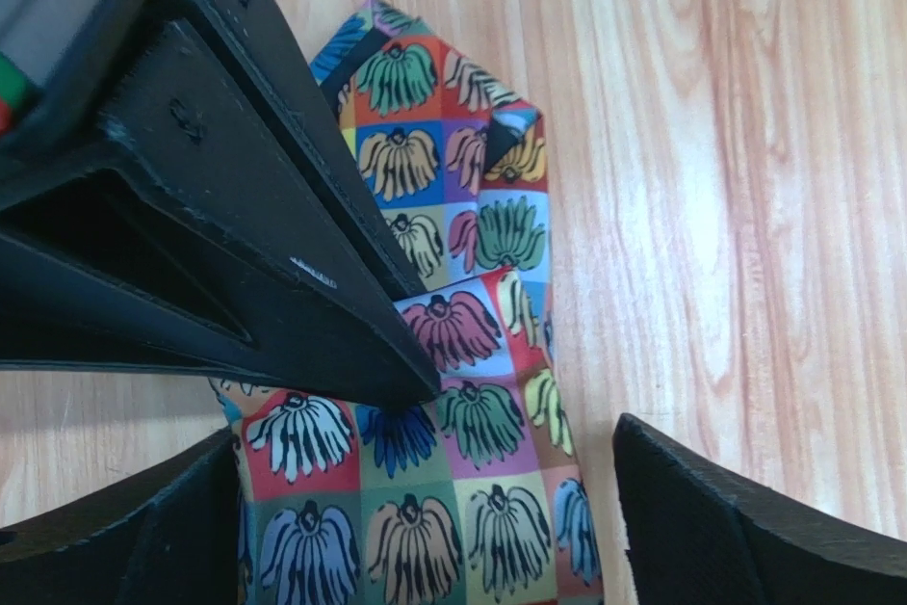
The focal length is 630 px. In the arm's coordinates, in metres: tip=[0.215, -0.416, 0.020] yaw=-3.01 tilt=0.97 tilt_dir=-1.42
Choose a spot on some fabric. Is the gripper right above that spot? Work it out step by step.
Fabric: pixel (419, 550)
Where the gripper would land: (443, 432)
Error right in the picture ~ -0.003 m
Error up in the picture ~ -0.020 m
Picture right, in the arm's axes = (cos(yaw), sin(yaw)) = (cos(-3.01), sin(-3.01)) = (-0.991, -0.131)
Picture up, in the arm's axes = (-sin(yaw), cos(yaw)) = (0.131, -0.991)
Move = error right * picture right + error up * picture up = -0.003 * (-0.991, -0.131) + (-0.020) * (0.131, -0.991) = (0.000, 0.020) m
Target = tip + move = (0.215, -0.416) + (0.000, 0.020) = (0.215, -0.396) m
Distance to move = sqrt(0.000**2 + 0.020**2) = 0.02000 m
Lined up (within 0.02 m)? 0.02000 >= 0.02, so no
